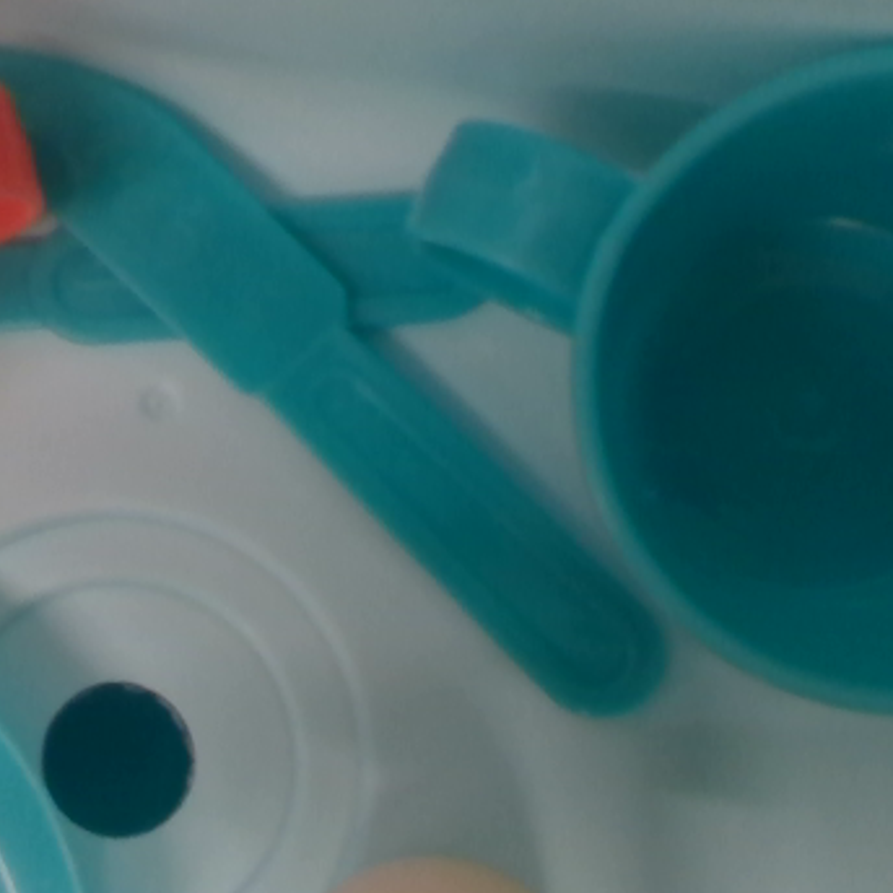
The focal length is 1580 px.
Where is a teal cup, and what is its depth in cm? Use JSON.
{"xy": [865, 318], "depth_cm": 17.5}
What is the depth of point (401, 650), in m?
0.183
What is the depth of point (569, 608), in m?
0.177
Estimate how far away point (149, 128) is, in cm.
17.7
